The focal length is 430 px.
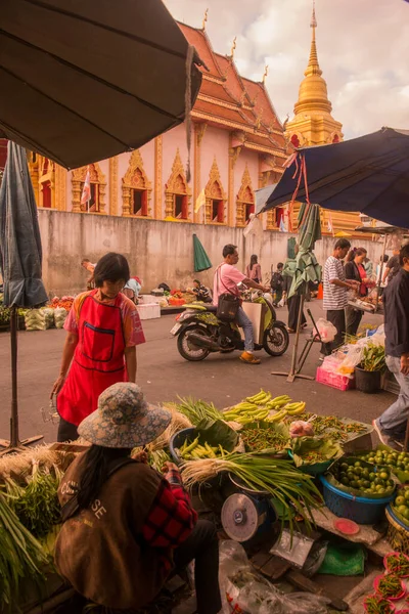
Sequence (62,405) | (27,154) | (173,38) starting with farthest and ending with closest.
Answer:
1. (27,154)
2. (62,405)
3. (173,38)

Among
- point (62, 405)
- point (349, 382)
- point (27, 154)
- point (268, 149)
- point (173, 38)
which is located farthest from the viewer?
point (268, 149)

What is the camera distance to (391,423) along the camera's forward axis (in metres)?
3.83

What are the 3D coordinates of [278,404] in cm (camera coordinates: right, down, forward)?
(69, 91, 398)

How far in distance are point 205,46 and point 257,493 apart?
21.8 metres

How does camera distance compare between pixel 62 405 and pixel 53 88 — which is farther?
pixel 62 405

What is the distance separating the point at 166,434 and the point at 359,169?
11.9 ft

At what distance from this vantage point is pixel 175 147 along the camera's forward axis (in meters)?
18.6

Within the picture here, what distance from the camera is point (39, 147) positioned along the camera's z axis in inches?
107

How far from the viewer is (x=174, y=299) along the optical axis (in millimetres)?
13797

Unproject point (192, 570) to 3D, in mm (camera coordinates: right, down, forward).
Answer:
(-66, 1472, 2391)

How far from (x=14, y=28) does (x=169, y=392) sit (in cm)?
442

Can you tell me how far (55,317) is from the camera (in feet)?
33.0

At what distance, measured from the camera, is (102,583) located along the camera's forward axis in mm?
1707

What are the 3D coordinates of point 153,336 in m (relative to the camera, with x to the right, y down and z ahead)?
(-1.11, 0.64, 9.38)

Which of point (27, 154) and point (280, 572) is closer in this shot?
point (280, 572)

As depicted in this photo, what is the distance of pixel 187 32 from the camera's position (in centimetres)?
1892

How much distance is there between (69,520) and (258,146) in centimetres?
2072

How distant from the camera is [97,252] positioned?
13117mm

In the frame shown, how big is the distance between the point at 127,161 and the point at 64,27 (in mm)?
16477

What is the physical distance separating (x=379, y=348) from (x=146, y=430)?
183 inches

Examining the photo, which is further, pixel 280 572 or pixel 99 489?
pixel 280 572

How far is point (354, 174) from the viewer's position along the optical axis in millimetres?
5004
